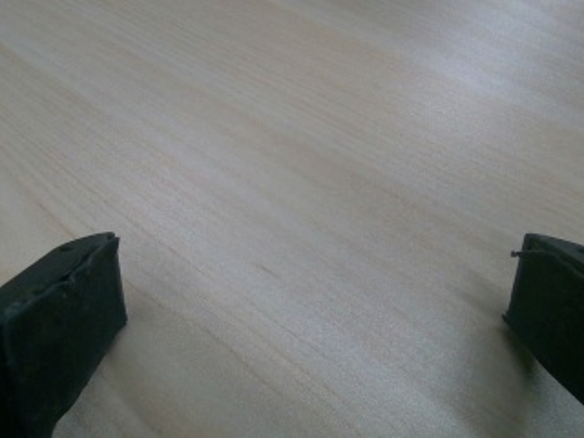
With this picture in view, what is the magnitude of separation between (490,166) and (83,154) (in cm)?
12.5

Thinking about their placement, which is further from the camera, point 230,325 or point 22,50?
point 22,50

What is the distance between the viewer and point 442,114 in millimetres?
133

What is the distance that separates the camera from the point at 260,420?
0.282 feet

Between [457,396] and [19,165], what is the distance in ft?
0.45

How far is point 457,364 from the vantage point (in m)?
0.09

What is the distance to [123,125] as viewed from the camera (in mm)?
126

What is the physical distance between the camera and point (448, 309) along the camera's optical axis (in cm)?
10.0

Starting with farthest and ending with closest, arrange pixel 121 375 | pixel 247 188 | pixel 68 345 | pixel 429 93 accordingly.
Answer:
pixel 429 93, pixel 247 188, pixel 121 375, pixel 68 345

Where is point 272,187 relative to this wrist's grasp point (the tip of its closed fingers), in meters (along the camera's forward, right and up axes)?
(0.004, -0.010, 0.016)

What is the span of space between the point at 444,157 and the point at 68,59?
136 millimetres

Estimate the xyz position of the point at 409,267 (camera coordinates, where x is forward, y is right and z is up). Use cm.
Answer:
(10.5, 3.1, -1.3)

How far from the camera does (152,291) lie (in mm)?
99

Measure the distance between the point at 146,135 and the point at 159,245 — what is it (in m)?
0.04

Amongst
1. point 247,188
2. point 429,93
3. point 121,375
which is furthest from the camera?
point 429,93

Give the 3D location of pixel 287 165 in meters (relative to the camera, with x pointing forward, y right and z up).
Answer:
(0.120, -0.001, 0.016)

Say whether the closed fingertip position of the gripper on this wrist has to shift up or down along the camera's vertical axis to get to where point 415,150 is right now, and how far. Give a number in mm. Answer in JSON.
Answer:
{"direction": "up", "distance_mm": 28}

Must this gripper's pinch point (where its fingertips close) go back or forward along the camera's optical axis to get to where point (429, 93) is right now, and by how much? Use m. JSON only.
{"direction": "forward", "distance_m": 0.025}

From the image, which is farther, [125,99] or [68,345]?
[125,99]

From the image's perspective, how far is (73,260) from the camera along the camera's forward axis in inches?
2.60

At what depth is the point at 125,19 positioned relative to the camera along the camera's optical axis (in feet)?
0.50

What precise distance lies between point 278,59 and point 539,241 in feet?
0.35

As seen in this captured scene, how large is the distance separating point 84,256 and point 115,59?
103 mm

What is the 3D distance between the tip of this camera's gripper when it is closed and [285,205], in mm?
12

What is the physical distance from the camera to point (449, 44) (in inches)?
5.95

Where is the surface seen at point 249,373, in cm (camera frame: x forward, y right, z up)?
(9.1, -1.0, -3.5)
